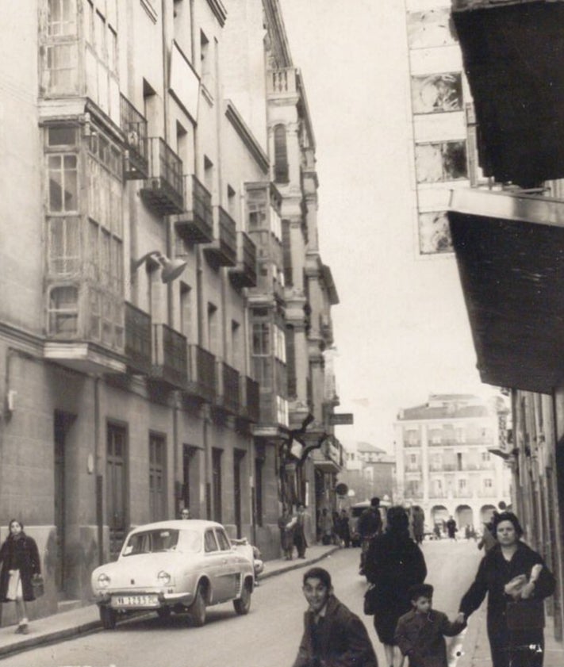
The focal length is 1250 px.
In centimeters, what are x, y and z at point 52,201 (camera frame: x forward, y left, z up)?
(2133, 392, 227)

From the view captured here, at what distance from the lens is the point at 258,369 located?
39844 millimetres

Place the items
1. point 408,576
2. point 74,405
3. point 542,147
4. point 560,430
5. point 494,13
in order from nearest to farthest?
point 494,13 → point 542,147 → point 408,576 → point 560,430 → point 74,405

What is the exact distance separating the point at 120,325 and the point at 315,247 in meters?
41.9

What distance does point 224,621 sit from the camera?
1859 centimetres

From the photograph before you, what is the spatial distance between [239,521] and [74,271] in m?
16.8

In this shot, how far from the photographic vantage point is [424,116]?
1594cm

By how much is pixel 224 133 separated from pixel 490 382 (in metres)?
23.5

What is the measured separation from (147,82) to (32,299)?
9.11 meters

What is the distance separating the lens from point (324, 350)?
67.9 meters

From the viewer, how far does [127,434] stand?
998 inches

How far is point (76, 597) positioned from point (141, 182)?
30.4 ft

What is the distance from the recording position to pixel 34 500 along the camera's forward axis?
20188 millimetres

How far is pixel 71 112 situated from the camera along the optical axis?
2100 cm

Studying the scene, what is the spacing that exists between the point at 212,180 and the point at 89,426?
13582 millimetres

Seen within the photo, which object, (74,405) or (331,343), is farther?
(331,343)

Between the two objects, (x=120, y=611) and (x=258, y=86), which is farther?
(x=258, y=86)

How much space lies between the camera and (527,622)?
866 centimetres

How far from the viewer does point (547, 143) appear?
28.8 feet

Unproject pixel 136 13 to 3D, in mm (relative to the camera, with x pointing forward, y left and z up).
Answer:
(27375, 3207, 7040)

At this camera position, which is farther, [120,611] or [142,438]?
[142,438]

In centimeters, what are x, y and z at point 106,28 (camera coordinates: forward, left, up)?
(2344, 330, 573)

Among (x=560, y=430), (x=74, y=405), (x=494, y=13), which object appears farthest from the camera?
(x=74, y=405)
